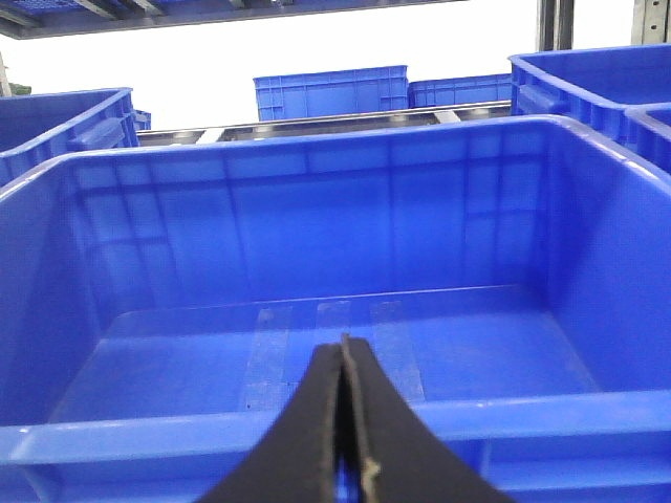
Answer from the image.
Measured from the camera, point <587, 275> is 38 centimetres away.
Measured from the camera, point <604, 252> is 35 centimetres away.
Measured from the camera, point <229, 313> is 49 centimetres away.
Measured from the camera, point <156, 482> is 17 centimetres away.
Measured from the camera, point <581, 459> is 17 centimetres away.
